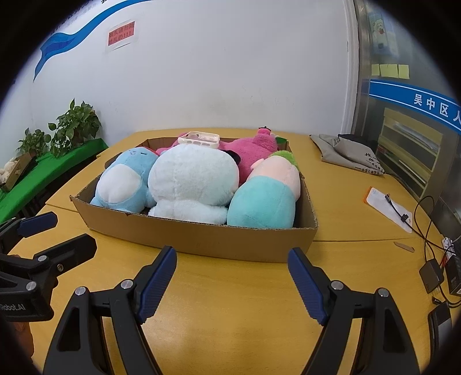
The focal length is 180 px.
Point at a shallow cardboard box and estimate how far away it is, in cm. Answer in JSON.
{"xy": [219, 241], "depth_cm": 23.2}
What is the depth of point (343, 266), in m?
0.240
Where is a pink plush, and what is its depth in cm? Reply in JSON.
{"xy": [256, 147], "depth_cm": 34.5}
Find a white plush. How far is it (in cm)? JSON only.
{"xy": [192, 181], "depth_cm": 24.8}
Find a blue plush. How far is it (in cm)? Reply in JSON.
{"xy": [263, 202], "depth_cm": 22.2}
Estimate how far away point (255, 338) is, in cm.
16.2
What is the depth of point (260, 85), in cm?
78.0
